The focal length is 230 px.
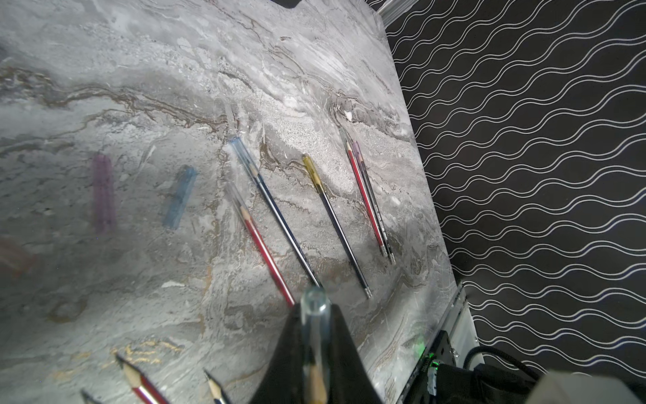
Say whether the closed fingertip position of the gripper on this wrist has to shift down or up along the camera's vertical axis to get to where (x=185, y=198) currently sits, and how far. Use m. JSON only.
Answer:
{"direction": "up", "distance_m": 0.045}

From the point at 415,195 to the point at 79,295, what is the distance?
518 millimetres

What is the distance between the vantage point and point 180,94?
195 mm

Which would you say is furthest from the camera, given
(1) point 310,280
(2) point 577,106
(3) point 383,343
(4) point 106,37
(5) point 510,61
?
(5) point 510,61

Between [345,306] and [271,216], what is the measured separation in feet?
0.465

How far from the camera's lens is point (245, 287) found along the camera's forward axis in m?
0.197

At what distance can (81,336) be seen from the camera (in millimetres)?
127

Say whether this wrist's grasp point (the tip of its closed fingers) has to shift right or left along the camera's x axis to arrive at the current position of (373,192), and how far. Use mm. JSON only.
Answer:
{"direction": "right", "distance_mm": 94}

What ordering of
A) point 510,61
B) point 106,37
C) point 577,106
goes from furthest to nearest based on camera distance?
1. point 510,61
2. point 577,106
3. point 106,37

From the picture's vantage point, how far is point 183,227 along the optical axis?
6.85 inches

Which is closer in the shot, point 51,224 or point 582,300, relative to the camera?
point 51,224

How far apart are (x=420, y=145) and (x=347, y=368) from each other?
0.663 m

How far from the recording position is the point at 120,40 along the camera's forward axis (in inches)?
6.81

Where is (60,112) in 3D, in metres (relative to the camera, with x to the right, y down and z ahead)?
(-0.161, -0.046, 0.141)

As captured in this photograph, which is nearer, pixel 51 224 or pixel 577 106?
pixel 51 224

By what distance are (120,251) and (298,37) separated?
327 mm

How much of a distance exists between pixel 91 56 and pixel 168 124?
2.34 inches

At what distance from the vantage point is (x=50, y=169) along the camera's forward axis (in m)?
0.133

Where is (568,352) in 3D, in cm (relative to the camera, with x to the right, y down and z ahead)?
(51.4, 31.1, 46.4)

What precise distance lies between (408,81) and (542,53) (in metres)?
0.275

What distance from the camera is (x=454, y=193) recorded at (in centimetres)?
58.6

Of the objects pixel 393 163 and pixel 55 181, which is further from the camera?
pixel 393 163

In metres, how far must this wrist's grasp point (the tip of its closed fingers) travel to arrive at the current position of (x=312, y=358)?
0.017

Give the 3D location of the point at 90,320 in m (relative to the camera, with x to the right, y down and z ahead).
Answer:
(-0.131, 0.070, 0.130)

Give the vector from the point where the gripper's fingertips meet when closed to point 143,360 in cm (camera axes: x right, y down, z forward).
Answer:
(-10.9, 4.9, 4.7)

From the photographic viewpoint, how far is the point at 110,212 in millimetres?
147

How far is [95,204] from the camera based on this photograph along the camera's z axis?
143 mm
